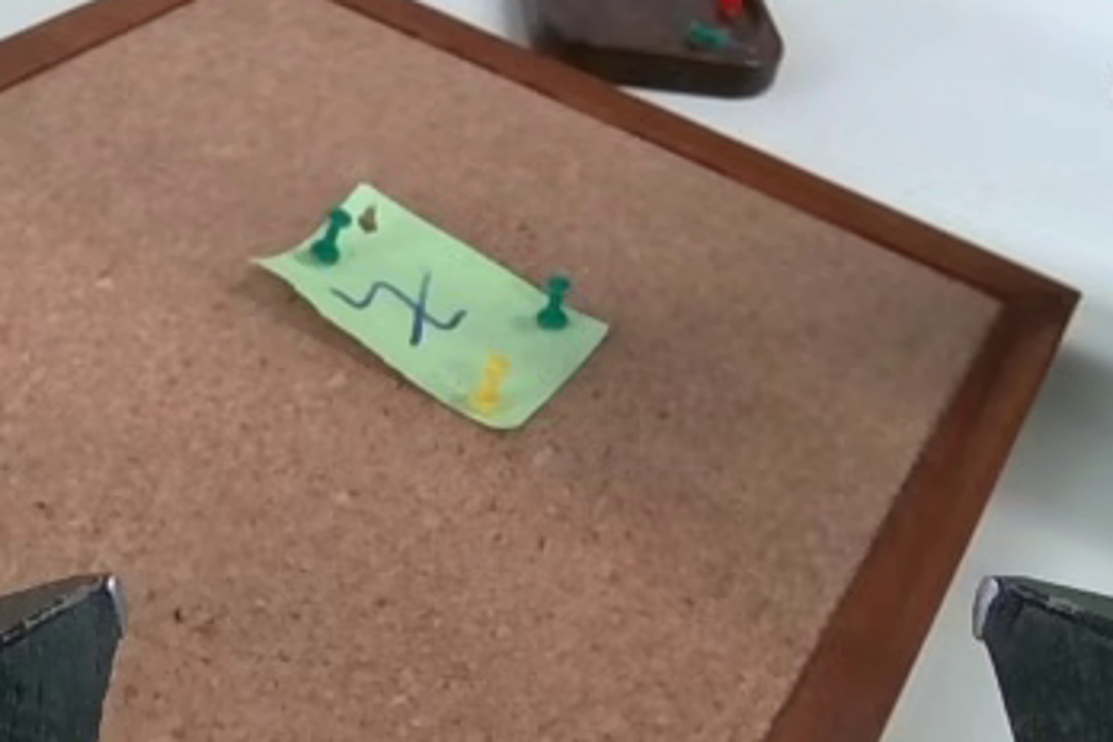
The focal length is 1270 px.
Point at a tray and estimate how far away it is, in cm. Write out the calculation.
Location: (650, 17)
Opposite edges: (516, 1), (780, 35)
Apparent size = √((780 − 516)² + (35 − 1)²) = 266 px
Actual size ≈ 9.4 cm
Distance from the camera = focal length × actual size / apparent size = 1270 × 9.4 / 266 = 44.9 cm
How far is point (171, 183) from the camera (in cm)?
33.2
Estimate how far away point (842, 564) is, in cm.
27.3
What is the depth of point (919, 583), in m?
0.271
